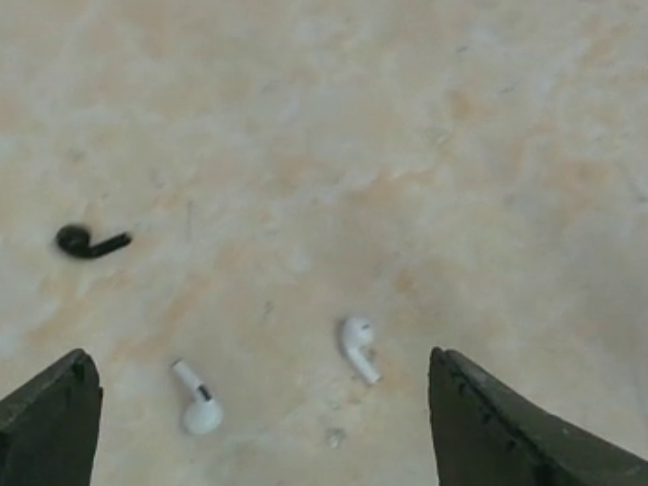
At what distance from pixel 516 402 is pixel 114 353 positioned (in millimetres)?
223

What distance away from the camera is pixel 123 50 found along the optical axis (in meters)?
0.35

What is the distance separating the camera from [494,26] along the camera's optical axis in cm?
43.5

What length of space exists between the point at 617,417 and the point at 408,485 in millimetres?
121

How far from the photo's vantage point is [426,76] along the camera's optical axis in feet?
1.33

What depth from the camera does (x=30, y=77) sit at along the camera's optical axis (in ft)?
1.09

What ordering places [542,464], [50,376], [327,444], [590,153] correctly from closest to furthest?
[542,464] → [50,376] → [327,444] → [590,153]

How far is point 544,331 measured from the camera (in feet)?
1.23

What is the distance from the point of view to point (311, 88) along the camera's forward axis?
380mm

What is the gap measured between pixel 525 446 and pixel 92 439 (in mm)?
83

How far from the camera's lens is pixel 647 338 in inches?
15.46

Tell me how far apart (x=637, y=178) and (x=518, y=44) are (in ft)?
0.34

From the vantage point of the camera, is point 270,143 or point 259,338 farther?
point 270,143

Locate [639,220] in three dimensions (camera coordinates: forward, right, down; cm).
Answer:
(41.9, 17.7, -1.2)

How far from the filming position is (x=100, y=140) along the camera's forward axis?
333mm

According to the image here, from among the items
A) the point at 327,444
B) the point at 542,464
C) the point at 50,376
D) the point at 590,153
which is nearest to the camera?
the point at 542,464

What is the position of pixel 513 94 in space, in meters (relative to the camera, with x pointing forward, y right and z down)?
(0.421, 0.106, -0.084)

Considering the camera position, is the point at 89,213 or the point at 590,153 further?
the point at 590,153

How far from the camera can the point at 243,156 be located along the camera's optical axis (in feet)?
1.16

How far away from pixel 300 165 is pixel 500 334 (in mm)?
131

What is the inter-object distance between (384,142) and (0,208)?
19.3 cm

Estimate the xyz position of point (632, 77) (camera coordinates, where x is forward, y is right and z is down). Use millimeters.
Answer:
(455, 186, -100)
